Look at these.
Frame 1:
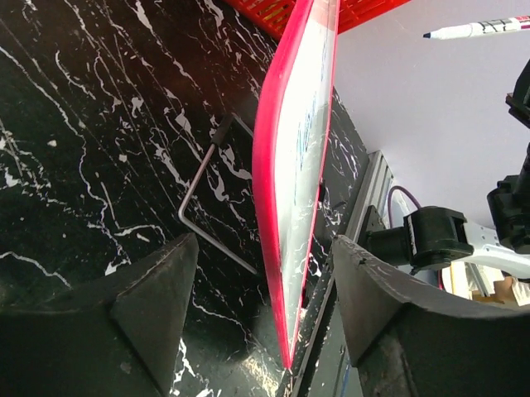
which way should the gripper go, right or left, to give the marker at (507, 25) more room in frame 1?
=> left
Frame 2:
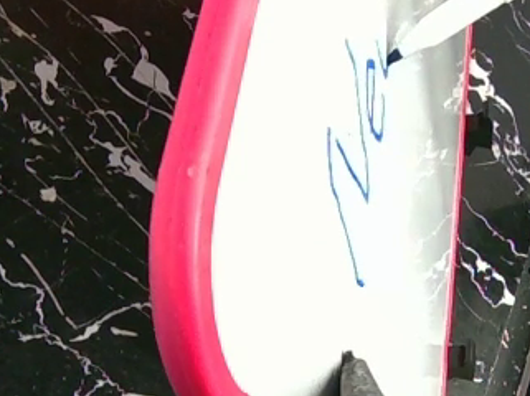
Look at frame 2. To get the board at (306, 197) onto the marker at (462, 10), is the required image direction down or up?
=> up
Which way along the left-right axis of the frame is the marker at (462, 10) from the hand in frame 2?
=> right
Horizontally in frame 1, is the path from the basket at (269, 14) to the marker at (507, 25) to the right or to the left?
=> right
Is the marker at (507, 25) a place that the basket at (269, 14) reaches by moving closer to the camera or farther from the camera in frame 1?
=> closer
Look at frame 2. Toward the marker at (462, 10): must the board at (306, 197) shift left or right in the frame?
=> right
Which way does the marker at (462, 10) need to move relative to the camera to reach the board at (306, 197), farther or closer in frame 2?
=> closer
